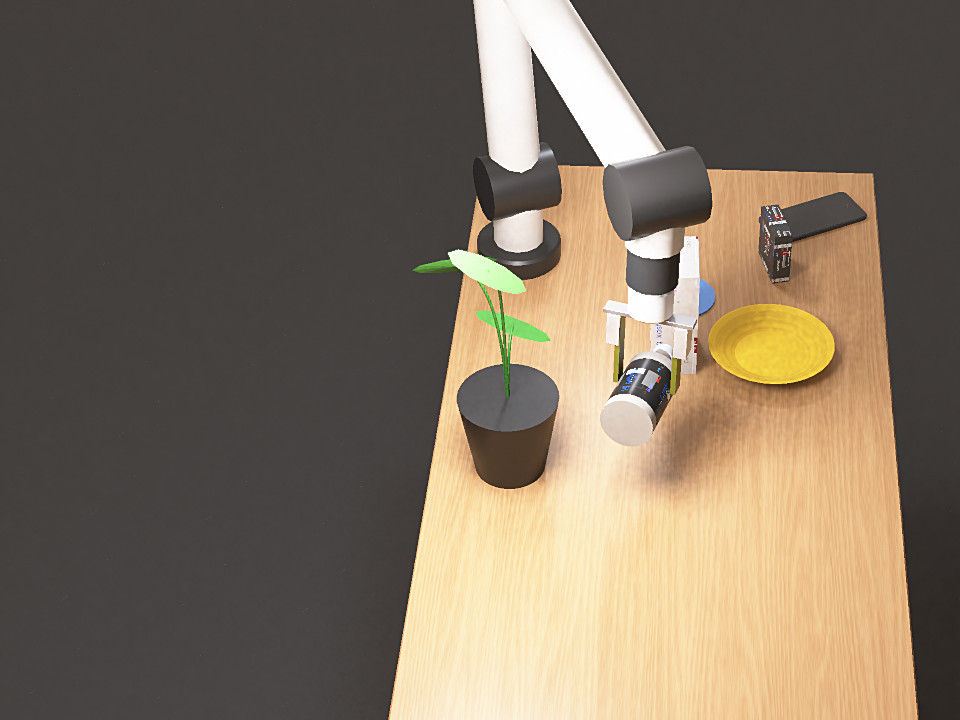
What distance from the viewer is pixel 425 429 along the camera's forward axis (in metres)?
3.792

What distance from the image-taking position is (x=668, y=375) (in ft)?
8.608

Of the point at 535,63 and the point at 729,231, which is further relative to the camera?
the point at 535,63

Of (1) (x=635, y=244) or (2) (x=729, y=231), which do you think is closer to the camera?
(1) (x=635, y=244)

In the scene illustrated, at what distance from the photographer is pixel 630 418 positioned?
2.569 metres

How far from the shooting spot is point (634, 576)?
8.402 feet

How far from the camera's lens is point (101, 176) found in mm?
4457

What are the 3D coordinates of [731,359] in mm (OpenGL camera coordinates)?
(351, 1, -2861)

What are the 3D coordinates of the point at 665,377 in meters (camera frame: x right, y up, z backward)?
(0.236, -0.022, -2.617)

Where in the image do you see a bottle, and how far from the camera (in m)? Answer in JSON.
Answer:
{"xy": [639, 398], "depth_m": 2.564}

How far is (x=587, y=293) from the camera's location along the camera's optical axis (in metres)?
2.999

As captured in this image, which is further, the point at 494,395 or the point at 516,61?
the point at 516,61

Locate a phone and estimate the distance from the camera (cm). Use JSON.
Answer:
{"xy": [822, 215], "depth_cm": 311.0}

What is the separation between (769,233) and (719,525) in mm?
541

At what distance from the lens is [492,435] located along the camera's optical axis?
8.558ft

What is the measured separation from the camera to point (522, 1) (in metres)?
2.669

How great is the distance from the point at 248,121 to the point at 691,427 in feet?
6.881

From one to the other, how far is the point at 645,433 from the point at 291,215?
6.207 ft

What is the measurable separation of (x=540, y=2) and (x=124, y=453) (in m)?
1.480
